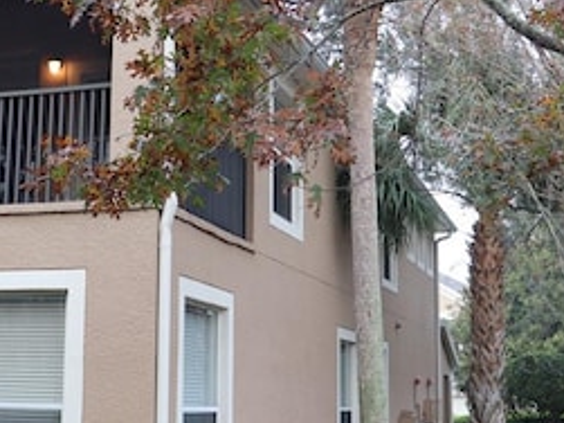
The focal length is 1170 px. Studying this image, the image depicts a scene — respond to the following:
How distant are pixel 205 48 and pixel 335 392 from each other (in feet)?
34.5

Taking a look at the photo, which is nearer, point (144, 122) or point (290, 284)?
point (144, 122)

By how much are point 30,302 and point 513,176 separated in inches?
182

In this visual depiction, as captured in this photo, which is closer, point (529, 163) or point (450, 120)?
point (529, 163)

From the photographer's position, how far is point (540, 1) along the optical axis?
369 inches

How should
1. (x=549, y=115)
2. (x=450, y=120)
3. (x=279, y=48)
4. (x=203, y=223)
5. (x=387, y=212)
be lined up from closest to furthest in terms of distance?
(x=279, y=48), (x=549, y=115), (x=203, y=223), (x=450, y=120), (x=387, y=212)

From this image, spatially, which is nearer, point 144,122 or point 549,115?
point 144,122

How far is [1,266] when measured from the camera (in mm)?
10260

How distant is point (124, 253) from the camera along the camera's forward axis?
9.99 meters

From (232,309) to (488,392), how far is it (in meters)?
6.51

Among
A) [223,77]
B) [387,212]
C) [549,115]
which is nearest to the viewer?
[223,77]

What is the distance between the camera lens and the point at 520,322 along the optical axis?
4573 centimetres

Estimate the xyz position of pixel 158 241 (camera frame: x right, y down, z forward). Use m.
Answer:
(-1.05, 0.26, 9.96)

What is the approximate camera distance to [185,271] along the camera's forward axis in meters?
10.6

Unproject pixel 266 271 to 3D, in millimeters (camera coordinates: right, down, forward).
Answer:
(-187, 676, 13471)

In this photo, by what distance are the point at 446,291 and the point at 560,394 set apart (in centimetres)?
3729

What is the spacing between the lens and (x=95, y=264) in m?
10.1

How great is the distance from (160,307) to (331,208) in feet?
23.8

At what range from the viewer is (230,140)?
725 centimetres

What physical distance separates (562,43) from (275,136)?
5.92ft

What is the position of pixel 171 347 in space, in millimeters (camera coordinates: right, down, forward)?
(-956, 1175, 10163)

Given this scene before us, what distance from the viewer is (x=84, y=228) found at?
10.1 meters

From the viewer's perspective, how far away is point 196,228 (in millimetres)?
10891
